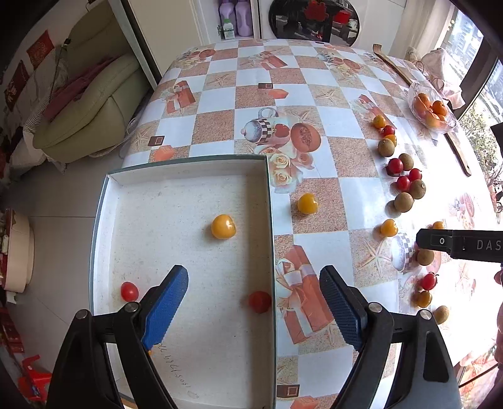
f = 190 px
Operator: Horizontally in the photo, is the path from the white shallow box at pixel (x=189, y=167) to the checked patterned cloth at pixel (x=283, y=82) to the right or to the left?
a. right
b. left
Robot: a
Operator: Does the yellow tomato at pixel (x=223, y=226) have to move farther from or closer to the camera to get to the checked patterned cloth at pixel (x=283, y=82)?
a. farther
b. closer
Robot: a
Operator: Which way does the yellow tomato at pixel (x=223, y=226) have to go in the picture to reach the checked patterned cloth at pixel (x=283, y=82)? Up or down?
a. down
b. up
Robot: b
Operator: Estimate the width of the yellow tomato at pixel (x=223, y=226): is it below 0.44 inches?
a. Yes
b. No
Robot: b
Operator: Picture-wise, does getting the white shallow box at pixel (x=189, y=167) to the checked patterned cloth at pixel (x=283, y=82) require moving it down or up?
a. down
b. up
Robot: b
